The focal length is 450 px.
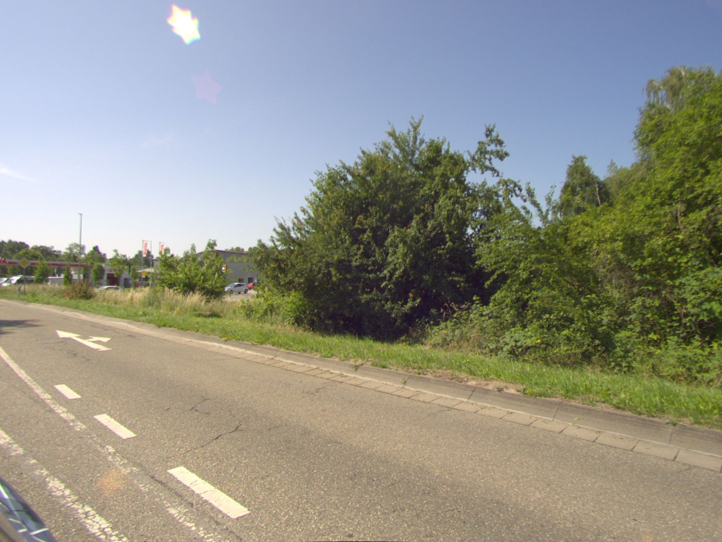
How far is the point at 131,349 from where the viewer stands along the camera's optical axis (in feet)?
33.4

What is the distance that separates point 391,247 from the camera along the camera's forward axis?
36.7 feet

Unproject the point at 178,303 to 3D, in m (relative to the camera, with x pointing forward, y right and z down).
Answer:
(23.24, -9.44, 1.61)

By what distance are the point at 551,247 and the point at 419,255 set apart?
3047 mm

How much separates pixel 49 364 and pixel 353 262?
684 cm

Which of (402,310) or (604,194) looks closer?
(402,310)

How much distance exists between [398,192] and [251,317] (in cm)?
741

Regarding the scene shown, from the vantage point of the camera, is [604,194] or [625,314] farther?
[604,194]

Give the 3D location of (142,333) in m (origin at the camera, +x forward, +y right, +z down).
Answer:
(12.81, -6.22, 1.72)

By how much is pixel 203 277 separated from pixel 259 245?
51.2ft

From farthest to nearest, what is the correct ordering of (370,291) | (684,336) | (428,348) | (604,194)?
(604,194), (370,291), (428,348), (684,336)

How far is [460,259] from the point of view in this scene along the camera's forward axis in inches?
461

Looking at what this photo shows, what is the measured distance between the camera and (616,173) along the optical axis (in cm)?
5757

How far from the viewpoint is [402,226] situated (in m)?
12.0

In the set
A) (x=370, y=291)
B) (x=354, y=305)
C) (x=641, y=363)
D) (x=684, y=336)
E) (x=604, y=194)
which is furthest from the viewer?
(x=604, y=194)

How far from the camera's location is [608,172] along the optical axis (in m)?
57.8

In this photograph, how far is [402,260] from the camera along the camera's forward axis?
1068 centimetres

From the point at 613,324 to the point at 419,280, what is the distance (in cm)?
432

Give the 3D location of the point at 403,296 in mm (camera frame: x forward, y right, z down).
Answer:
(11622, 1086, 635)

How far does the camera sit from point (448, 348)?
967cm

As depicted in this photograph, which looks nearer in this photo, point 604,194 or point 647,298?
point 647,298

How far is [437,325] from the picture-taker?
37.2ft

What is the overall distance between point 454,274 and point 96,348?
28.8 ft
